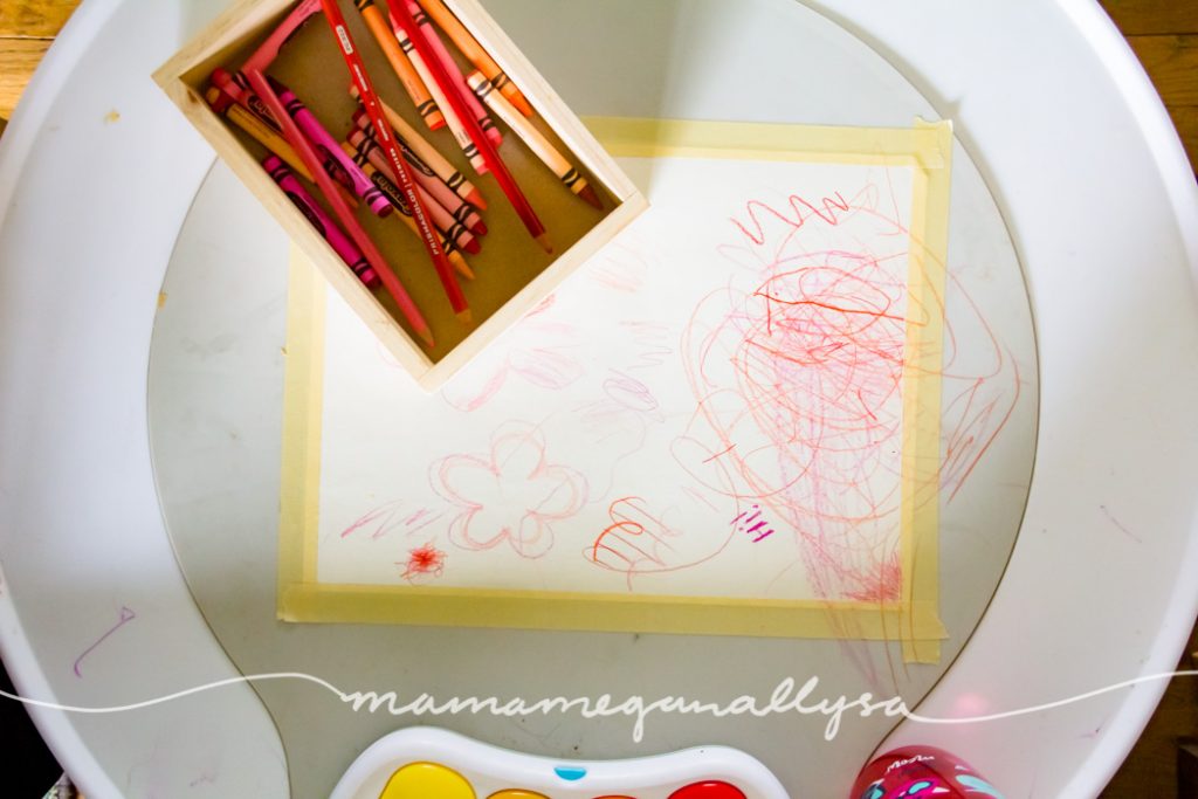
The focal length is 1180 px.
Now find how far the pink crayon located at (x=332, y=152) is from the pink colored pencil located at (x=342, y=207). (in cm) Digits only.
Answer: 2.9
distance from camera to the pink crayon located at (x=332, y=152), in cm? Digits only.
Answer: 60.4
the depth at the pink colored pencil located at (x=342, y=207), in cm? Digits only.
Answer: 60.0
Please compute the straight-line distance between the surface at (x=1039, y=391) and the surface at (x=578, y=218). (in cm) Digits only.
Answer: 26.0
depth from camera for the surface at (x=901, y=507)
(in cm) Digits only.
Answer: 62.6
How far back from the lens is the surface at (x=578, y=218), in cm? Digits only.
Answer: 61.6
